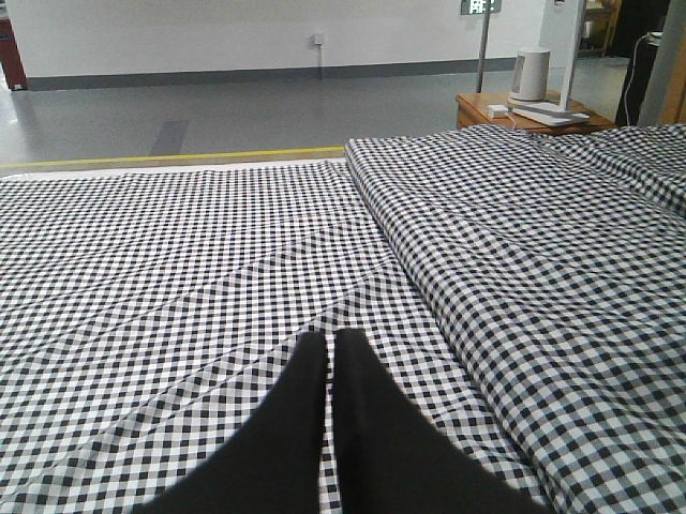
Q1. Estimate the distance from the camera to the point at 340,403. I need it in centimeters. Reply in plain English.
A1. From the lens, the point at 340,403 is about 10.1 cm away.

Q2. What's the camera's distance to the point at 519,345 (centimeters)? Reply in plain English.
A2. The point at 519,345 appears at a camera distance of 66.5 cm.

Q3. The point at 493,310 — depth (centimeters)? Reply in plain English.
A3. Relative to the camera, the point at 493,310 sits at a depth of 73.2 cm.

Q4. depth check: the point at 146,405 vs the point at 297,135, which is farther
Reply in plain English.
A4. In this photo, of the point at 146,405 and the point at 297,135, the more distant one is the point at 297,135.

